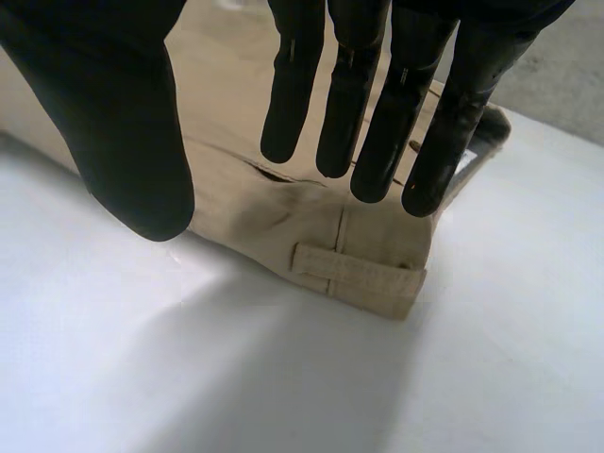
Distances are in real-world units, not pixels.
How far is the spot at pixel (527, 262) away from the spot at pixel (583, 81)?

46.6 cm

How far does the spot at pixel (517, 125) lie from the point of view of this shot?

53.8 cm

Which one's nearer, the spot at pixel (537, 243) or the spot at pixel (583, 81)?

the spot at pixel (537, 243)

